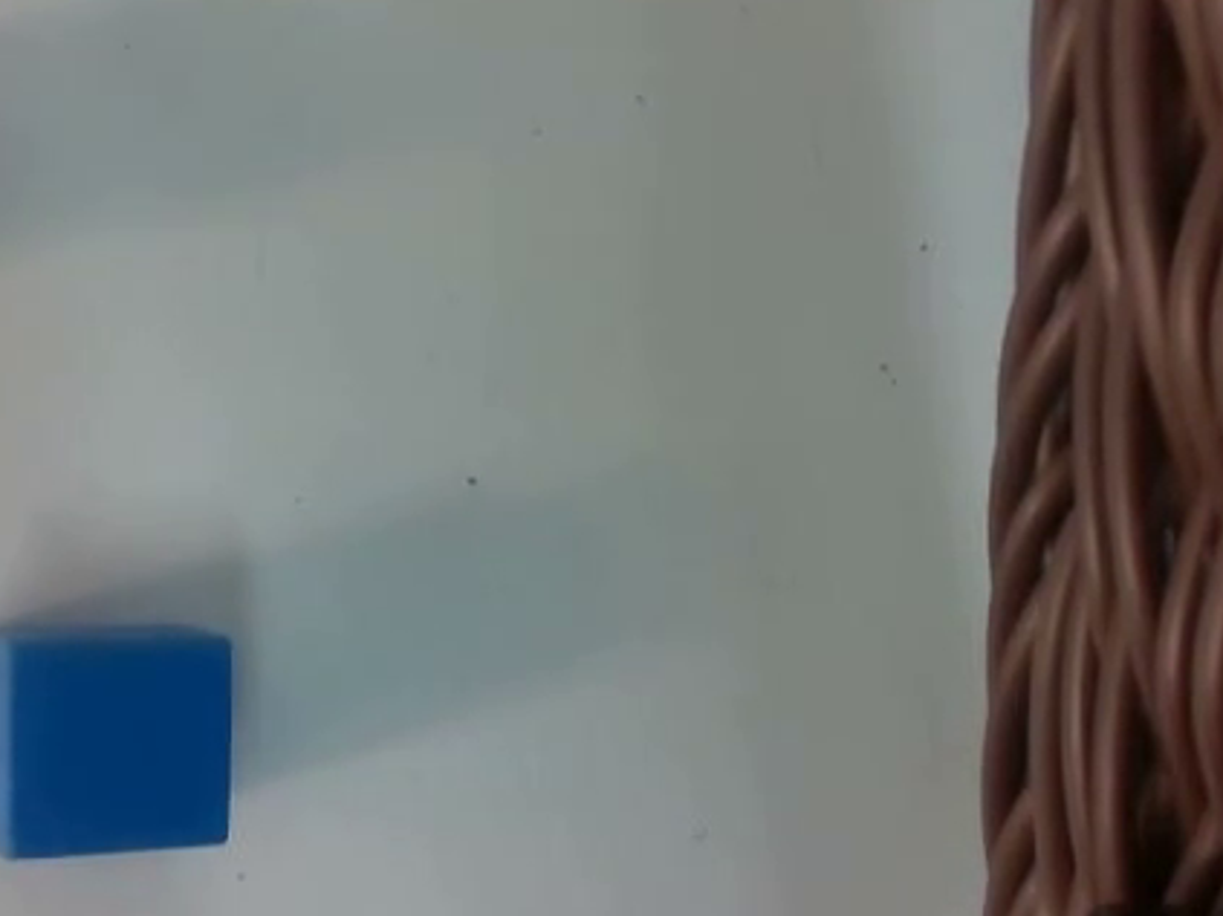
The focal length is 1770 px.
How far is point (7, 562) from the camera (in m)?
0.254
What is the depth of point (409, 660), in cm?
28.0
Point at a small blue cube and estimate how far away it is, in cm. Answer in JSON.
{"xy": [105, 720], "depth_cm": 23.2}
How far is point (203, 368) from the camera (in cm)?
26.7
